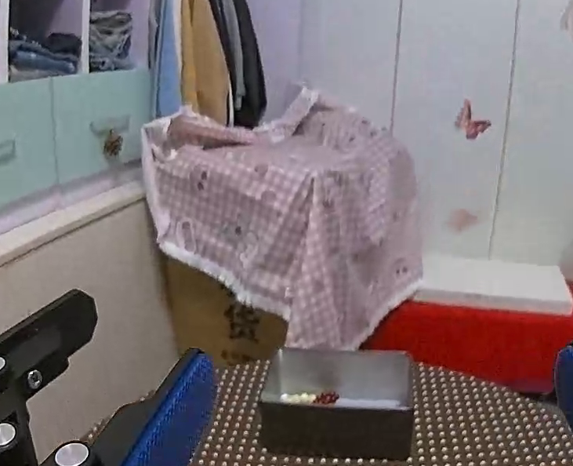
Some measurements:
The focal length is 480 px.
In terms of depth, which comes first from the camera: the spot at 525,323 or the spot at 27,326?
=> spot at 27,326
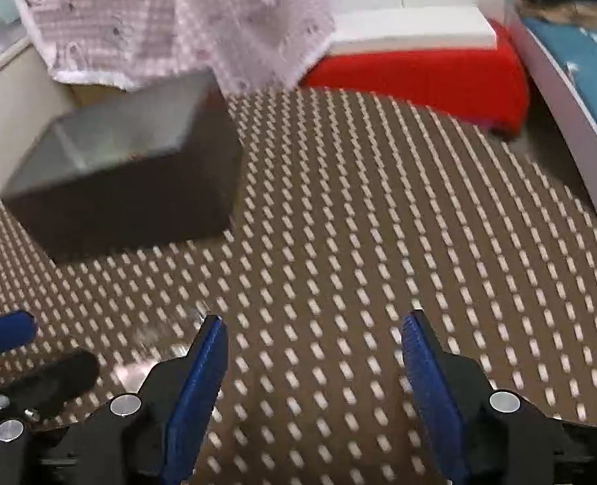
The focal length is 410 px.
In terms of depth, which comes first from the camera: the spot at 23,34 or the spot at 156,443?
=> spot at 156,443
